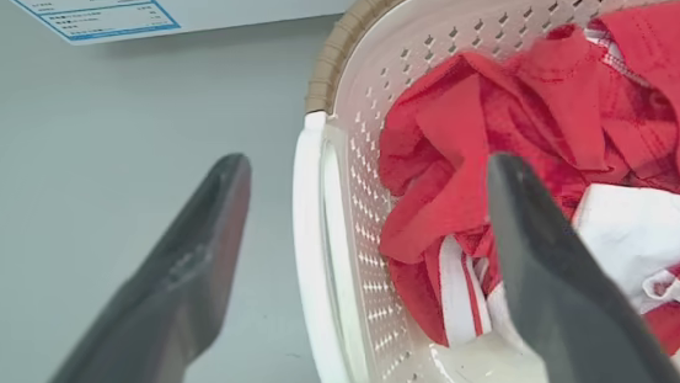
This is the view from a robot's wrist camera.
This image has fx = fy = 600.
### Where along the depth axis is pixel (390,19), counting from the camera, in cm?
25.1 cm

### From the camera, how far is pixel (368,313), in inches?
10.1 in

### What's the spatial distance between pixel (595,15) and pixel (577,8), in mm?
14 mm

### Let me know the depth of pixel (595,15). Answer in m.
0.281 m

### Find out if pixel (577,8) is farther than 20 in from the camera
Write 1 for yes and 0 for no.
0

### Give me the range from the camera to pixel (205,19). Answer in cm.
35.5 cm

